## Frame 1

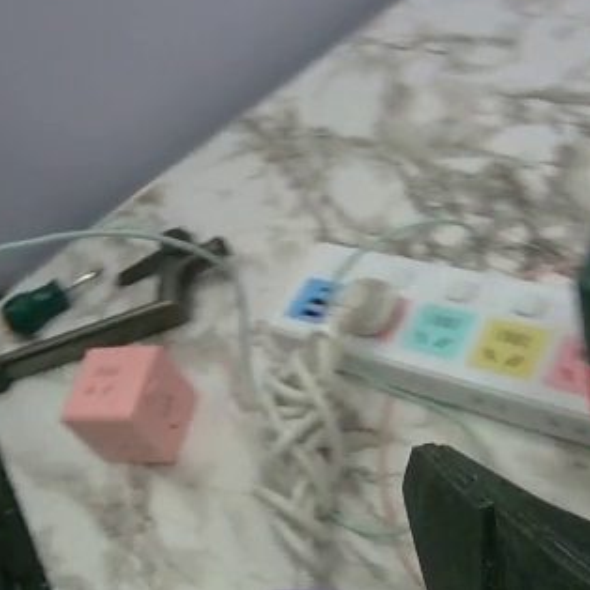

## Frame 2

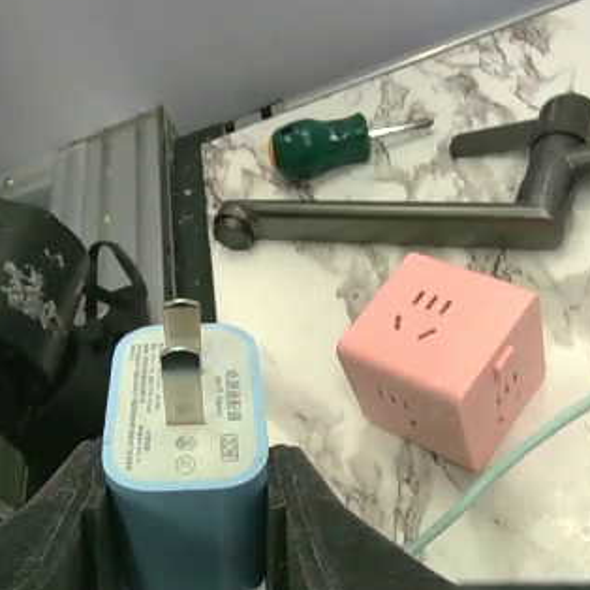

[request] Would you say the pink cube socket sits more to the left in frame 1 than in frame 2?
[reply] yes
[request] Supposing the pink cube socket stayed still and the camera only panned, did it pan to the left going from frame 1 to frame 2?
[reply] yes
